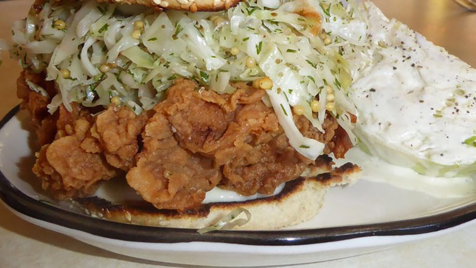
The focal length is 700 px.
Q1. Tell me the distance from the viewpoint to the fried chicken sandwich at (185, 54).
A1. The range from the camera to the fried chicken sandwich at (185, 54) is 25.1 cm.

